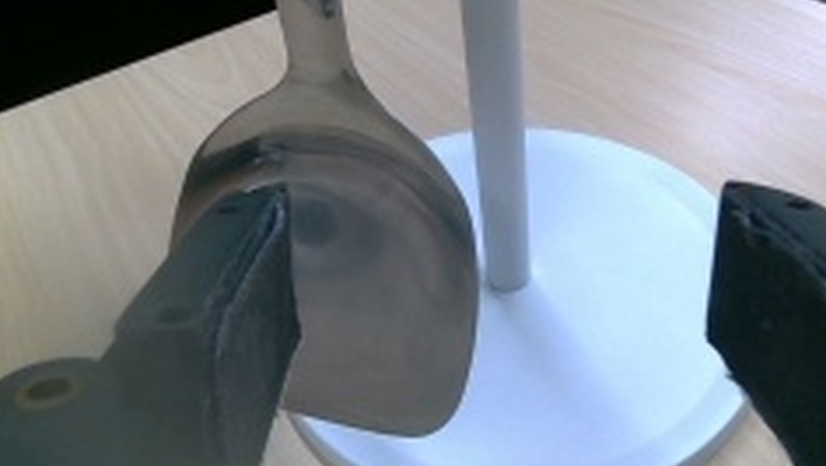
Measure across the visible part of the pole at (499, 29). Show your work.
Actual size ≈ 1.9 cm
Endpoints: (462, 32), (521, 28)
Apparent size = √((521 - 462)² + (32 - 28)²) = 59 px
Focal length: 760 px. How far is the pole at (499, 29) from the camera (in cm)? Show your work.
Distance from the camera = focal length · actual size / apparent size = 760 · 1.9 / 59 = 24.5 cm
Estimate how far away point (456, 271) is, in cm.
19.1
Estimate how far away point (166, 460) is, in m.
0.07
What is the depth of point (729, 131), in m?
0.41
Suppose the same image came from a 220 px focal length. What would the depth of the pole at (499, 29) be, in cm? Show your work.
Distance from the camera = focal length · actual size / apparent size = 220 · 1.9 / 59 = 7.1 cm
